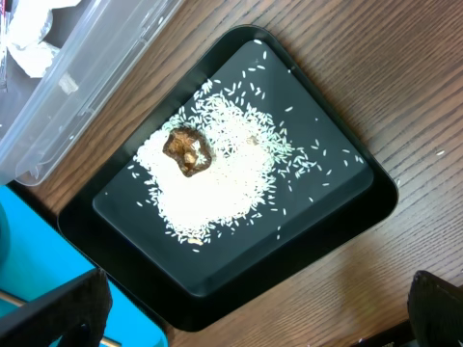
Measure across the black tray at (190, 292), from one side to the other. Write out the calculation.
True span ≈ 19.8 cm
Opposite edges: (148, 117), (305, 265)
Apparent span = √((305 - 148)² + (265 - 117)²) = 216 px
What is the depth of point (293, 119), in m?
0.267
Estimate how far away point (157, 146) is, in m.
0.293
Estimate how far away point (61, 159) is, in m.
0.316
